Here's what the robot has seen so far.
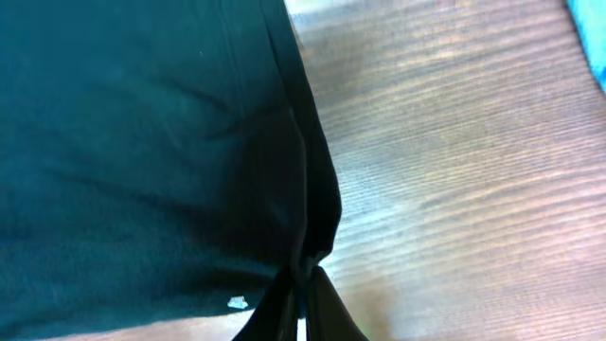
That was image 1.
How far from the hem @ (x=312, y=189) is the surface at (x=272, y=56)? approx. 7.9 centimeters
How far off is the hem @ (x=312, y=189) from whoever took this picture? approx. 18.5 centimeters
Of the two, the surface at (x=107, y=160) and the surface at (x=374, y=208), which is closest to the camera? the surface at (x=107, y=160)
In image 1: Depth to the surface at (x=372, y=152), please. approx. 20.1 centimeters
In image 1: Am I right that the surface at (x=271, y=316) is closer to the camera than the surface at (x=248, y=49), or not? yes
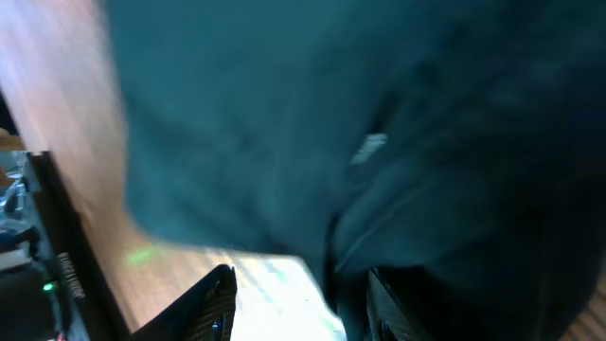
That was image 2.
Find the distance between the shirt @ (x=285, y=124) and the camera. approx. 12.8 centimeters
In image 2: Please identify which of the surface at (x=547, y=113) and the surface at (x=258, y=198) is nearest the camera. the surface at (x=547, y=113)
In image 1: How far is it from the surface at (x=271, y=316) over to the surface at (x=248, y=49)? approx. 13.8 centimeters
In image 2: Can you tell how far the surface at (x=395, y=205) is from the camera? approx. 10.3 centimeters
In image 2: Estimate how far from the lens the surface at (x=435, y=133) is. approx. 9.3 centimeters
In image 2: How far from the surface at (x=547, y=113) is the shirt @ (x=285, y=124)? approx. 8.6 centimeters
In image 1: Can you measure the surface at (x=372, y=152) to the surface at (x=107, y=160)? approx. 16.3 centimeters
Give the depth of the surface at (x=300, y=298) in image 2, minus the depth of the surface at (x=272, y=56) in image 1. -2.8 centimeters
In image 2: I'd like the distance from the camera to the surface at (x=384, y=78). approx. 10.0 centimeters
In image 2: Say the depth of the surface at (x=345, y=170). approx. 11.4 centimeters
